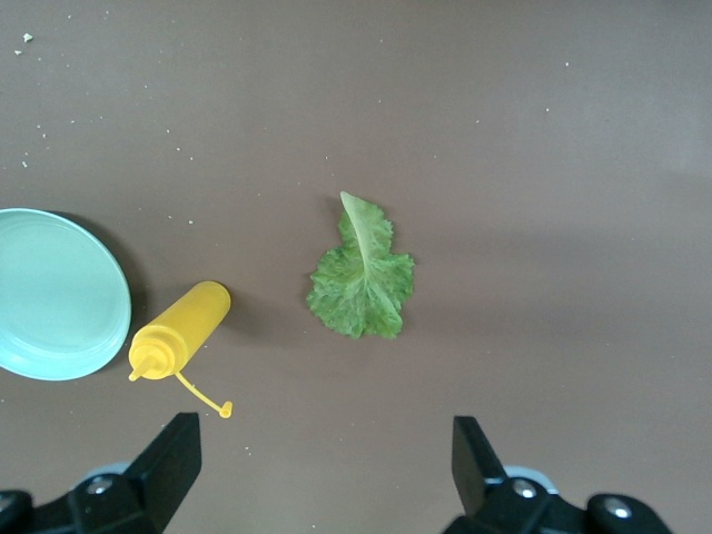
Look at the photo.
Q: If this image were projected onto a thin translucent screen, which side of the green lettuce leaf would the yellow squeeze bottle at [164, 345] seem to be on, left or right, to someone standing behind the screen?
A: right
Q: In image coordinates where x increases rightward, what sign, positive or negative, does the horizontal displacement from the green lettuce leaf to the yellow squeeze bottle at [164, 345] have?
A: negative
